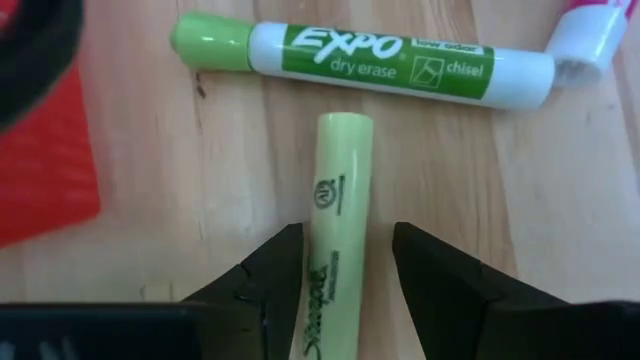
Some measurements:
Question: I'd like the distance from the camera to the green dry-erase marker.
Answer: About 0.099 m

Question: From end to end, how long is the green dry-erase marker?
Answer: About 0.122 m

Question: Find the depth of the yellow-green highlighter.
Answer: About 0.096 m

